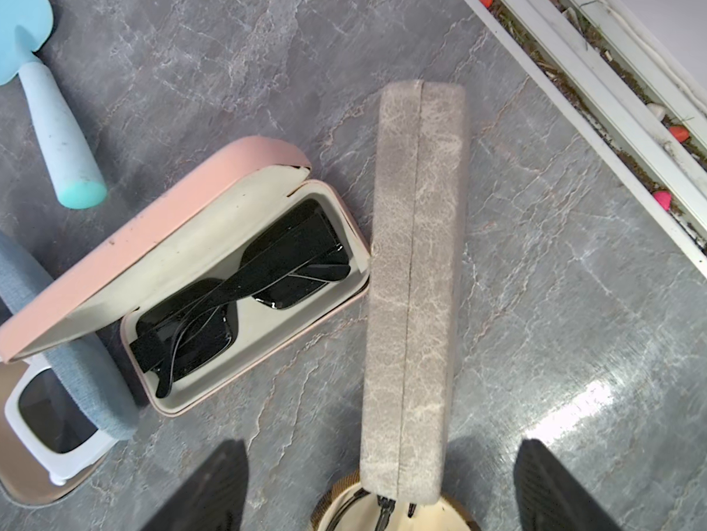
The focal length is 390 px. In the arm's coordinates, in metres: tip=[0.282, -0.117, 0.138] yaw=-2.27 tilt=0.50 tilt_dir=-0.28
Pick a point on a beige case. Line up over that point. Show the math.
Beige case: at (412, 278)
Where the gripper would land: (411, 379)
Gap right in the image ≈ 0.000 m
Gap up in the image ≈ 0.038 m
Image right, in the arm's axes = (cos(yaw), sin(yaw)) = (cos(-2.27), sin(-2.27)) = (-0.644, -0.765)
Image up, in the arm's axes = (-sin(yaw), cos(yaw)) = (0.765, -0.644)
Move = gap right · image right + gap up · image up = 0.000 · (-0.644, -0.765) + 0.038 · (0.765, -0.644) = (0.029, -0.024) m
Target = tip + move = (0.282, -0.117) + (0.029, -0.024) = (0.311, -0.141) m
Length of the move = √(0.029² + (-0.024)²) = 0.038 m
Already lined up (within 0.02 m)? 0.038 ≥ 0.02, so no
